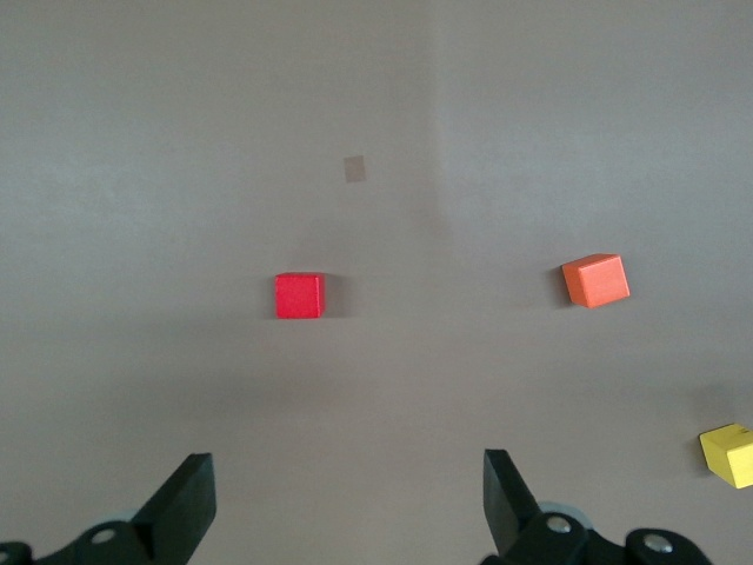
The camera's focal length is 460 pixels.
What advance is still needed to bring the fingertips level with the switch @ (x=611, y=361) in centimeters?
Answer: not visible
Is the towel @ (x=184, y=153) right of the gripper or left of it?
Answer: no towel in view
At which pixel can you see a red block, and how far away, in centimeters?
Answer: (x=299, y=294), 50.5 centimetres
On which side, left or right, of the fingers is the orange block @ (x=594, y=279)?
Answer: right
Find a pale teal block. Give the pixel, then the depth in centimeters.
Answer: pale teal block not visible
